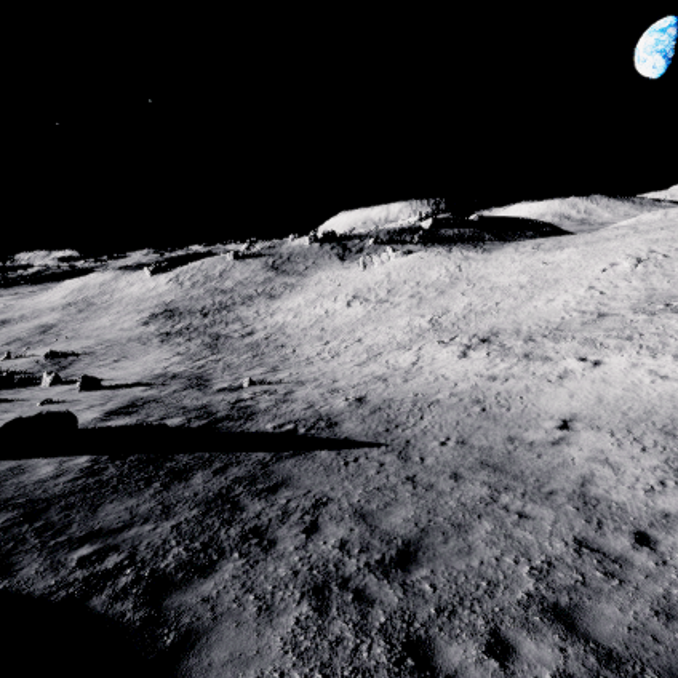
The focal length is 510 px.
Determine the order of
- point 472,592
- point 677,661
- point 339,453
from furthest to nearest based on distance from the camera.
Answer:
1. point 339,453
2. point 472,592
3. point 677,661

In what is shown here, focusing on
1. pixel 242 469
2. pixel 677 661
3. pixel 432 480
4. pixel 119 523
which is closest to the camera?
pixel 677 661

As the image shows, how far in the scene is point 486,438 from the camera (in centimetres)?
1497

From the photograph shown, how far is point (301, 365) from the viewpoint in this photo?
35365 mm

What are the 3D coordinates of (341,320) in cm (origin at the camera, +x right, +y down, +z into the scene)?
(17, -195, 5384)

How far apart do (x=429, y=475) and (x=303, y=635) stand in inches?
248

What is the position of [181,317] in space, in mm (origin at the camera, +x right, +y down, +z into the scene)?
(-23860, -3270, 76448)

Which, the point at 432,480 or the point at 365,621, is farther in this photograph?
the point at 432,480

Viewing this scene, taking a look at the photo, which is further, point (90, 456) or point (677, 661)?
point (90, 456)

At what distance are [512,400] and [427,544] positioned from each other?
35.2 feet

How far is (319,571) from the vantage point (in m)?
8.36

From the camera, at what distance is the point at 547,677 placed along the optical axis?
6098mm

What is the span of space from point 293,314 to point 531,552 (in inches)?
2233

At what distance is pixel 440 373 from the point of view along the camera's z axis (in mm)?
25135

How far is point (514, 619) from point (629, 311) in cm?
2786

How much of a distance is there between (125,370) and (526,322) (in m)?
32.7

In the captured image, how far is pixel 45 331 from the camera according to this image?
7819cm

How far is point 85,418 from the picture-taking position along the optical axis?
833 inches

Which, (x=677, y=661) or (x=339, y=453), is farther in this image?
(x=339, y=453)

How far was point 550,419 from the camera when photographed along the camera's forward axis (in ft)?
52.8

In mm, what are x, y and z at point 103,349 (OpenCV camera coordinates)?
(-26606, 1161, 56876)

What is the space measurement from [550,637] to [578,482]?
556 cm

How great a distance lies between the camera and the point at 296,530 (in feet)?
32.2
